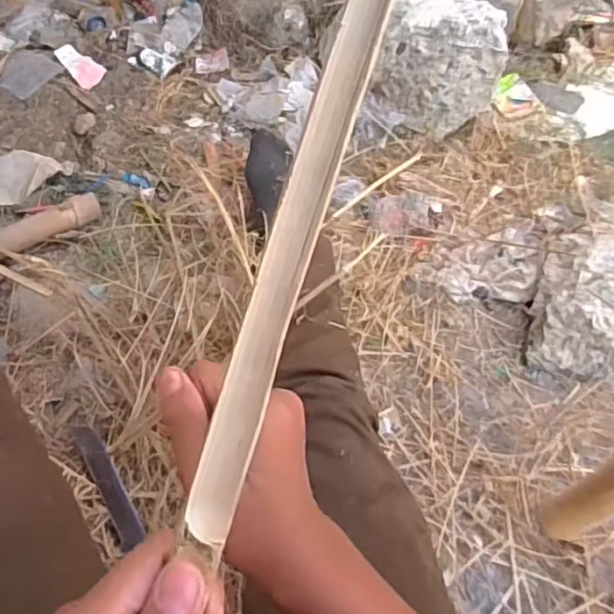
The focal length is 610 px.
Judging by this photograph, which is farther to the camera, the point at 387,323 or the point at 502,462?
the point at 387,323

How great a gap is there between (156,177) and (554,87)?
84.2 cm

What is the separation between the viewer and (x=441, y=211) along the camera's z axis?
1.114 m

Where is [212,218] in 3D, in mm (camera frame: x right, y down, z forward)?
(-167, -157, 1031)

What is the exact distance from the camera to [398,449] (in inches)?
34.95

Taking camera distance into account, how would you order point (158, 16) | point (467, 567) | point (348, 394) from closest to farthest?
point (348, 394), point (467, 567), point (158, 16)

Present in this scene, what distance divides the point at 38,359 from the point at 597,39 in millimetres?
1296

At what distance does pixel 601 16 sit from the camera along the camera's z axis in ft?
4.374

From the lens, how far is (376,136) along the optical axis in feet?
3.868

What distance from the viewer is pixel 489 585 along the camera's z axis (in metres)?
0.805

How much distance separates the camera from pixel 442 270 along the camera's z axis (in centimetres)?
105.2

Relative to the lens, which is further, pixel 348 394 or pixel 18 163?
pixel 18 163

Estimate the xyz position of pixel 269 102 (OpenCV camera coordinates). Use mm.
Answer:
(-79, -427, 1208)

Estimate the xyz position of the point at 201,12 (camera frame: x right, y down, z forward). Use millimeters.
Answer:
(-243, -687, 1308)

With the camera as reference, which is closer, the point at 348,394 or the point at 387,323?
the point at 348,394

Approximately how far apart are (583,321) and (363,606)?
0.682 meters

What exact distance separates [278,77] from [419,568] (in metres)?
0.992

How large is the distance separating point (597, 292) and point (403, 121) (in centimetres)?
46.0

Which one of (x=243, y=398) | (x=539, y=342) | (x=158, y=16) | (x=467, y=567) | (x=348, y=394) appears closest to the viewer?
(x=243, y=398)

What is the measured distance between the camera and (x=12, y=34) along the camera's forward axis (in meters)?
1.253

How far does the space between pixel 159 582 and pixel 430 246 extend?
0.900m

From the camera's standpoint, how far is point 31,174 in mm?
1019

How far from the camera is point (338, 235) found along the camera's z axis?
1028mm
